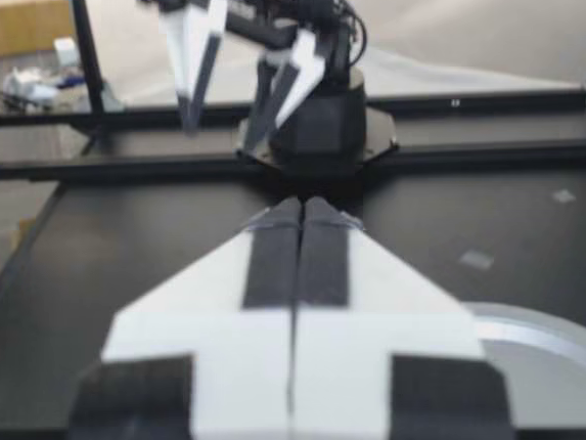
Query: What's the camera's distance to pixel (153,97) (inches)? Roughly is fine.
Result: Close to 39 inches.
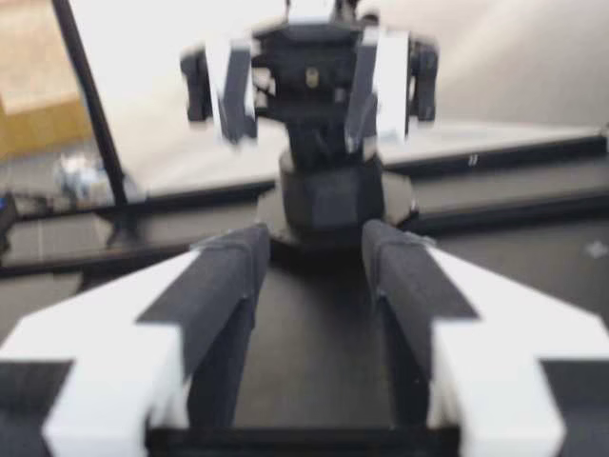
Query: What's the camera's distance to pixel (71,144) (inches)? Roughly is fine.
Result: Close to 145 inches.
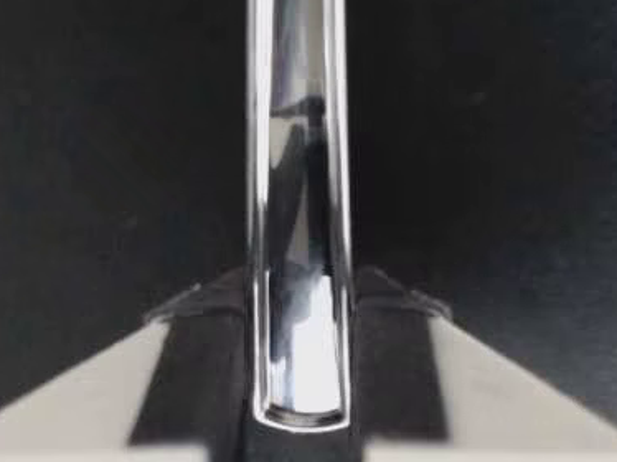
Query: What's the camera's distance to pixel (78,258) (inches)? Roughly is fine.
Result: Close to 8 inches.
